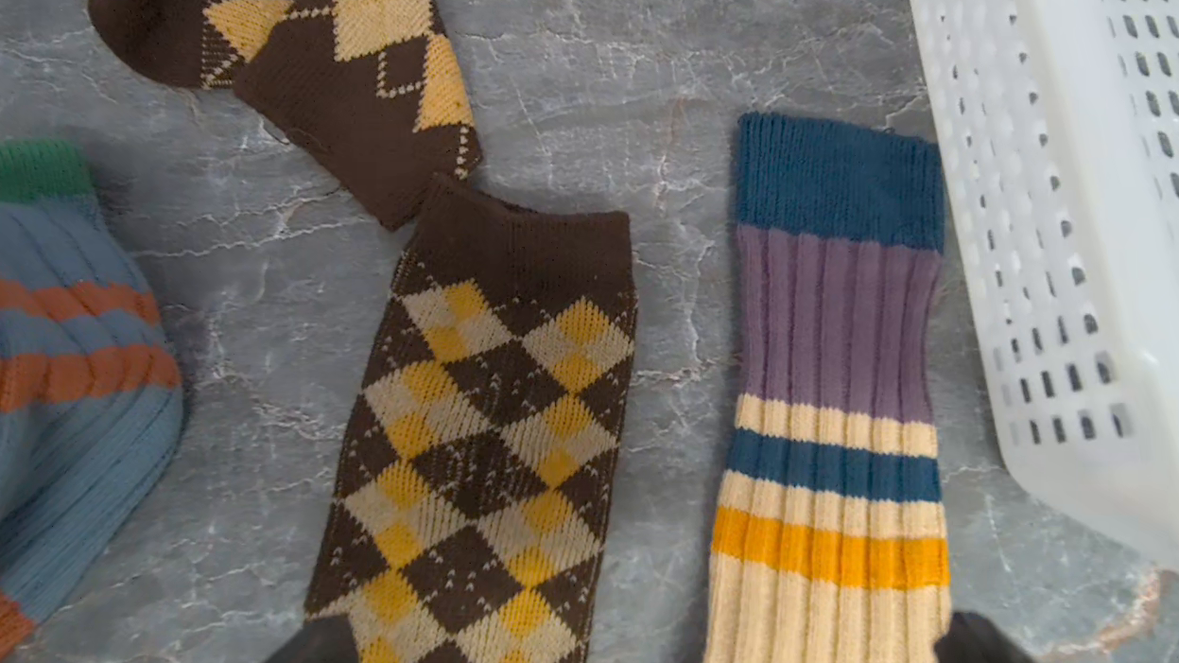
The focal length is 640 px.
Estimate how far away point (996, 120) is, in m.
0.185
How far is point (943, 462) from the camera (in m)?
0.208
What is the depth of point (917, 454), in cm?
20.0
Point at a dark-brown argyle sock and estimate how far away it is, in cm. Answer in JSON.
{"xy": [463, 544], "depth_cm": 17.9}
